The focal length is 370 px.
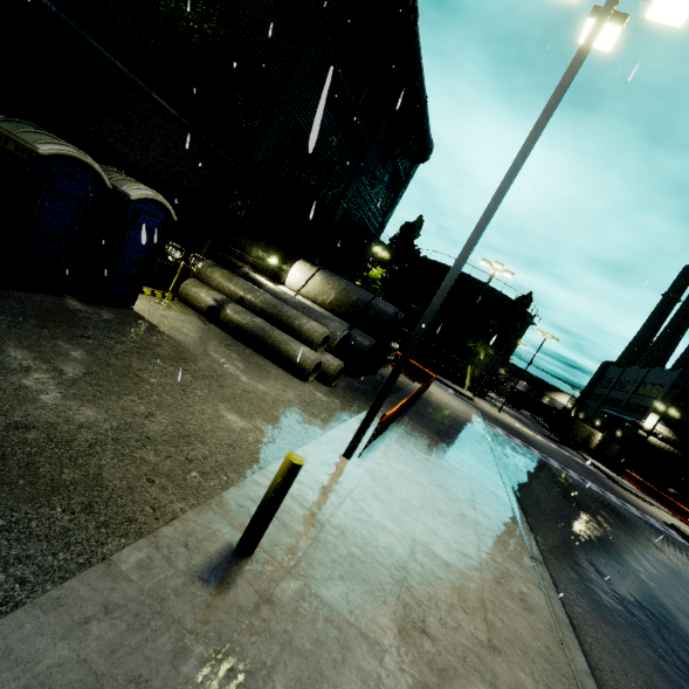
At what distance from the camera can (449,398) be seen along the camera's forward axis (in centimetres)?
2822

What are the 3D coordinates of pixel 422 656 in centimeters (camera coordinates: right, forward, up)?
(83, 384, -330)

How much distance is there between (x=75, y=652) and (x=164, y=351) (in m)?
6.70

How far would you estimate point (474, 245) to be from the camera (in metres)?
7.09

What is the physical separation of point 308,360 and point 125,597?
9.12 meters

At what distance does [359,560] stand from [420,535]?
188 centimetres

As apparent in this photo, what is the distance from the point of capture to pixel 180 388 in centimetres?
712

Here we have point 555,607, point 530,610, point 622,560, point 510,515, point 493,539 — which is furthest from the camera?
point 622,560

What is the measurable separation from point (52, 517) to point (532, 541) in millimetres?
9415

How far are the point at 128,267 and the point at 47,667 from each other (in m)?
8.76

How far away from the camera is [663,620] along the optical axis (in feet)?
29.8

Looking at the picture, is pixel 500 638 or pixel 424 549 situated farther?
pixel 424 549

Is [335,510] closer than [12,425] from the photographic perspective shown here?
No

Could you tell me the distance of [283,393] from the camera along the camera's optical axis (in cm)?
995

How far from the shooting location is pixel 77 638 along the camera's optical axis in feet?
8.18

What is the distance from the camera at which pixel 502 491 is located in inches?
450

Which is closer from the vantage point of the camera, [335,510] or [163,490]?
[163,490]

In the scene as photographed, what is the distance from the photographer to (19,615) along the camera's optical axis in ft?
8.03

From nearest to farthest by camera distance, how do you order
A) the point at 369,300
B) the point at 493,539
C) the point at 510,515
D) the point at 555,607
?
the point at 555,607 < the point at 493,539 < the point at 510,515 < the point at 369,300

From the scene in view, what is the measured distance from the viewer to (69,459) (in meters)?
4.13

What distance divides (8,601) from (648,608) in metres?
13.1

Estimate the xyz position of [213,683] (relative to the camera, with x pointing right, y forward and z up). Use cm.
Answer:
(-95, 264, -247)

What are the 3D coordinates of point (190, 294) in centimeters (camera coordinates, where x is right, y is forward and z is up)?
(-540, 1319, 174)
